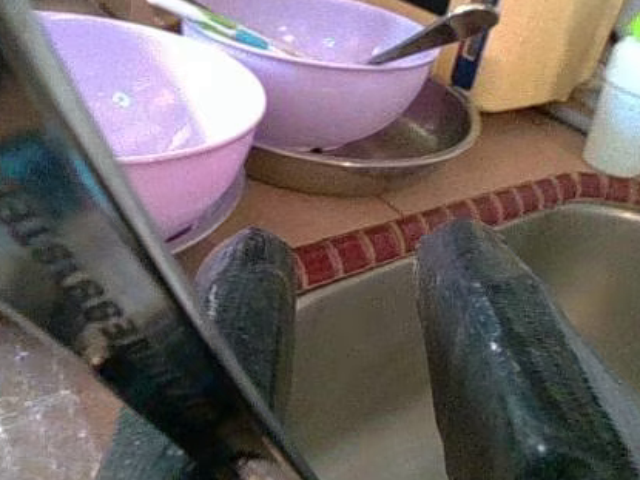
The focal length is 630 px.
[request] From the camera, how far is point column 256, row 340? Round it.
[reply] 7 centimetres
[request] Can you tell how far point column 505, row 215 is from the camera? Round it.
[reply] 35 centimetres
[request] i need the depth for point column 420, row 142
Round it.
[reply] 36 centimetres
[request] For this image, determine the depth of point column 543, row 145. Round it.
[reply] 42 centimetres
[request] What's the range from the camera to point column 494, row 50? Round it.
[reply] 37 centimetres
[request] From this vantage point, how far off is point column 77, row 303? Round it.
[reply] 5 centimetres
[request] Checking: how far is point column 332, row 233 from my camera right now? Round it.
[reply] 29 centimetres
[request] Can you measure point column 494, row 50 to point column 77, row 303? Round it.
[reply] 36 centimetres
